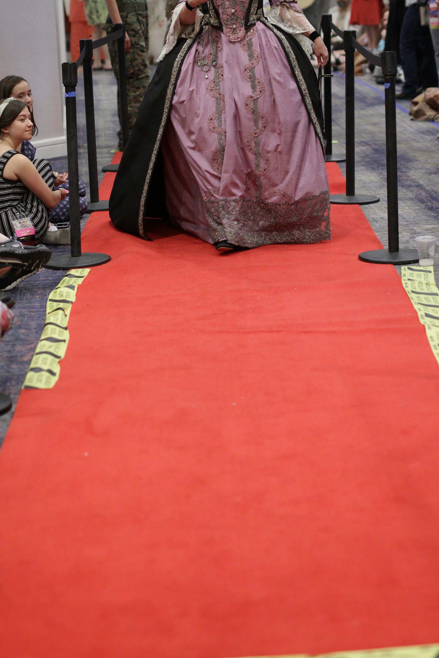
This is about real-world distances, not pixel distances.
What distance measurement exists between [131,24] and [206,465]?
17.9 feet

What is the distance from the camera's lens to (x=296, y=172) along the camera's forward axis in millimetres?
5322

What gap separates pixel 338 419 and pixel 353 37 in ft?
9.86

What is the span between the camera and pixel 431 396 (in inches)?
139

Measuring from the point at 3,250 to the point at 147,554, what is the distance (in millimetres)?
2375

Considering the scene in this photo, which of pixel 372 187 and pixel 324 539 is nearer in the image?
pixel 324 539

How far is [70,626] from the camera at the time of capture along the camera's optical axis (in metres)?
2.41

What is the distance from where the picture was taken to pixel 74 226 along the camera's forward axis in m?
5.28

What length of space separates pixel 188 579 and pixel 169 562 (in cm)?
9

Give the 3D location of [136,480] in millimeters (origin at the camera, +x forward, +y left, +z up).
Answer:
(3065, 210, -380)

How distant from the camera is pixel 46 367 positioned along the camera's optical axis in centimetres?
391

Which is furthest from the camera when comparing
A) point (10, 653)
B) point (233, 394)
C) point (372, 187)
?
point (372, 187)

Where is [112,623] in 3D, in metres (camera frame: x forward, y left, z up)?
(2.41, 0.21, -0.58)

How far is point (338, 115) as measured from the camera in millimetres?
9823

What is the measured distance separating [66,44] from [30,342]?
11.5 meters

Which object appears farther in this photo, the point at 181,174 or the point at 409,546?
the point at 181,174

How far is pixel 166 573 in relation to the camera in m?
2.60

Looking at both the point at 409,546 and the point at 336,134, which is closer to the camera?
the point at 409,546

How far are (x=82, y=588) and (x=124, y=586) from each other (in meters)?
0.09

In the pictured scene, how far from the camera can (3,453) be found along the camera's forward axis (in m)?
3.24

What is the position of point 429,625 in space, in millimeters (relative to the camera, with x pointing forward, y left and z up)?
(2366, -405, -571)

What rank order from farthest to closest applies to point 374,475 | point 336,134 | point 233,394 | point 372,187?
1. point 336,134
2. point 372,187
3. point 233,394
4. point 374,475

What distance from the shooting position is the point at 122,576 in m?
2.60
